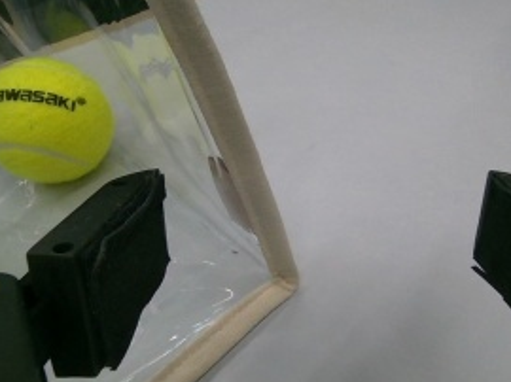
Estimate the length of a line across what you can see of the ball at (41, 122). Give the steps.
True size ≈ 6.1 cm
Edge pixels: (1, 163), (88, 76)
Size in pixels = √((88 - 1)² + (163 - 76)²) = 123 px
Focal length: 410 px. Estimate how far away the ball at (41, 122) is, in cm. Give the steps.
Depth = focal length · true size / size in pixels = 410 · 6.1 / 123 = 20.3 cm
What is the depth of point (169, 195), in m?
0.222
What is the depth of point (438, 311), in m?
0.157
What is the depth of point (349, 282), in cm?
17.0
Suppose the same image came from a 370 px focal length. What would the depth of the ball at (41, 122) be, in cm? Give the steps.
Depth = focal length · true size / size in pixels = 370 · 6.1 / 123 = 18.3 cm
